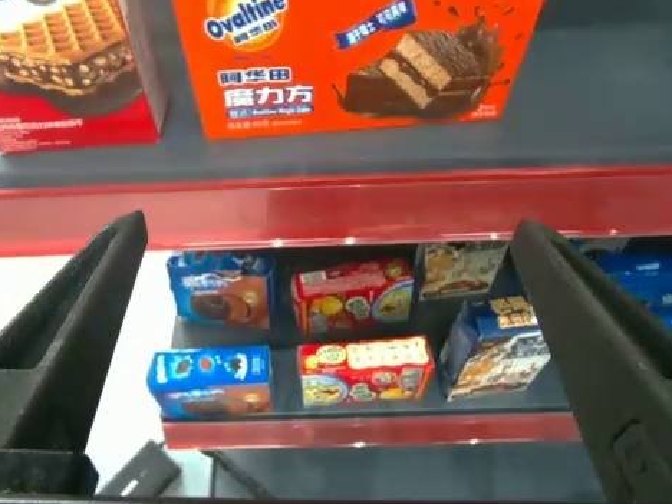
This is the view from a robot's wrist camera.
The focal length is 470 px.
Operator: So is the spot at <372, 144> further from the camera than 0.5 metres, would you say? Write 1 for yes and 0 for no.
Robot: 0
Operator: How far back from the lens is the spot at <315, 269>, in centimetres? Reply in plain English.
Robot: Looking through the camera, the spot at <315, 269> is about 63.6 centimetres away.
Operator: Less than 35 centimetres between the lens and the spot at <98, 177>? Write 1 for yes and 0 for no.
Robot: 1
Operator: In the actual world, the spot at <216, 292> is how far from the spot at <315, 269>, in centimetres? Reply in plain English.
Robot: Measured point to point, the spot at <216, 292> and the spot at <315, 269> are 13.6 centimetres apart.
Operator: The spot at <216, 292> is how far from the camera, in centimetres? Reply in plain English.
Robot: The range from the camera to the spot at <216, 292> is 61.2 centimetres.
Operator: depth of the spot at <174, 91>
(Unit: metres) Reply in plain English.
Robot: Looking through the camera, the spot at <174, 91> is about 0.292 metres away.
